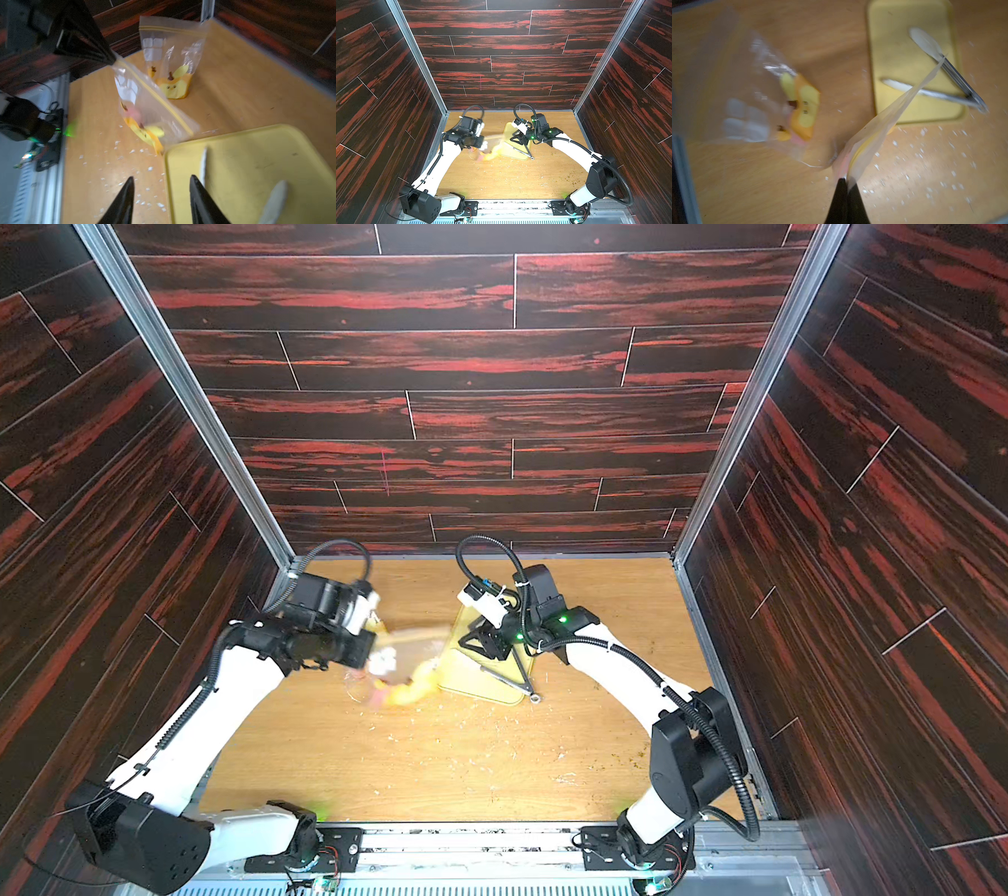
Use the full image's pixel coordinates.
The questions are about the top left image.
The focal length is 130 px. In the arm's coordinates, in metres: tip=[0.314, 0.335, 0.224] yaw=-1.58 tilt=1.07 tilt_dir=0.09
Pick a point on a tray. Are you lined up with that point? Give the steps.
Tray: pixel (249, 154)
Going straight down, the gripper lands at: (176, 195)
Gap right in the picture: about 0.163 m
Gap up in the picture: about 0.071 m
Picture right, in the arm's axes = (cos(yaw), sin(yaw)) = (cos(-1.58), sin(-1.58)) = (-0.009, -1.000)
Picture up, in the arm's axes = (-sin(yaw), cos(yaw)) = (1.000, -0.009)
Move = gap right * picture right + gap up * picture up = 0.163 * (-0.009, -1.000) + 0.071 * (1.000, -0.009) = (0.070, -0.164) m
New position = tip + move = (0.314, 0.335) + (0.070, -0.164) = (0.384, 0.171) m
Distance to move = sqrt(0.070^2 + (-0.164)^2) = 0.178 m
Lined up (within 0.02 m)? 0.178 >= 0.02, so no
